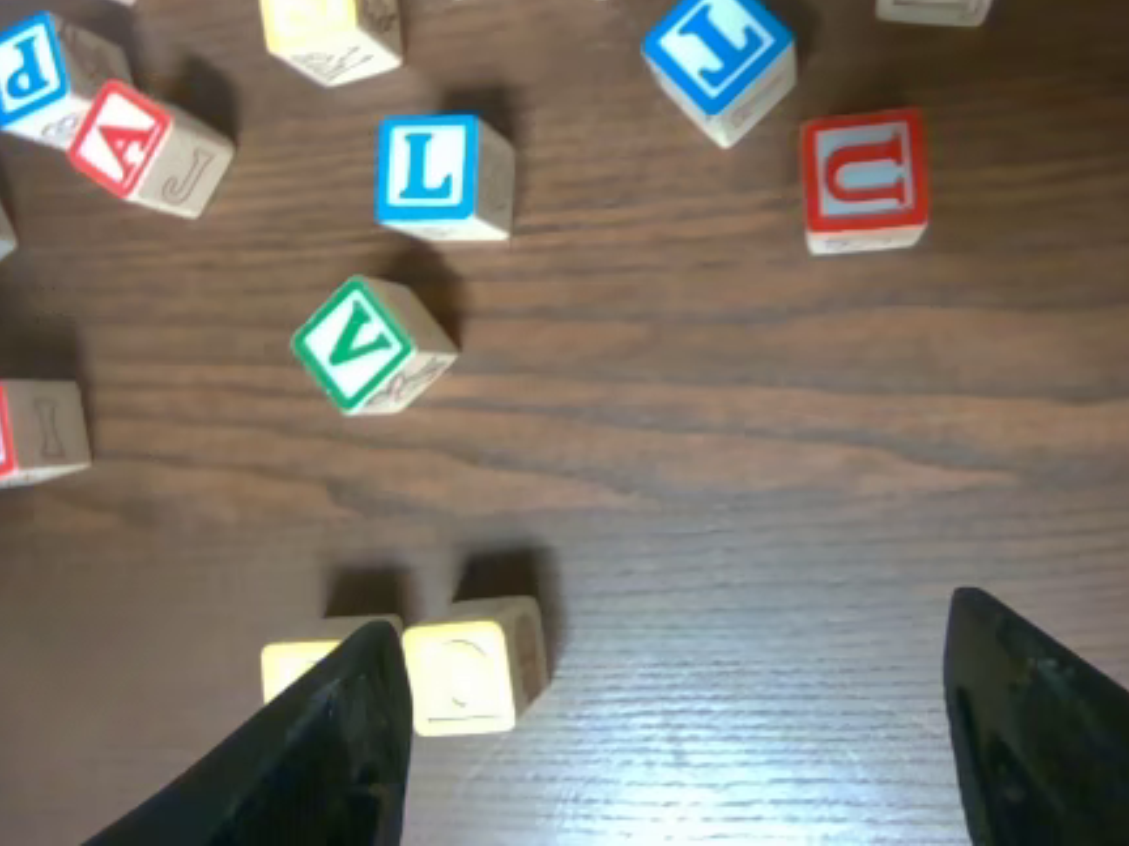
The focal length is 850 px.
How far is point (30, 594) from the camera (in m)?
0.297
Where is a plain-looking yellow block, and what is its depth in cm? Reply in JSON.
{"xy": [479, 667], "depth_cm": 22.9}
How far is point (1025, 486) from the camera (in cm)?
23.2
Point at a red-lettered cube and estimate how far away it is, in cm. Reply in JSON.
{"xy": [861, 150], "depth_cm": 21.4}
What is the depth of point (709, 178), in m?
0.253
